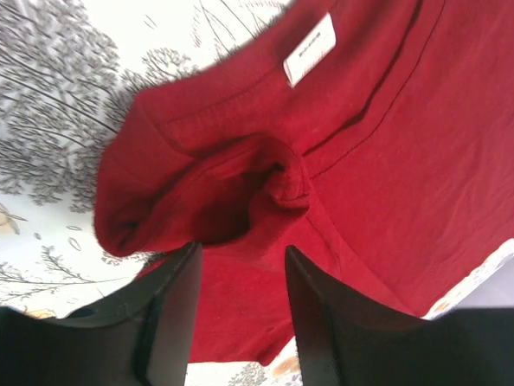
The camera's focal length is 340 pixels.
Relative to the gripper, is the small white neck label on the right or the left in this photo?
Right
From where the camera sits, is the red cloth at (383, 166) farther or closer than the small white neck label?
Farther
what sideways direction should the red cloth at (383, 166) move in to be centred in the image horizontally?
Left
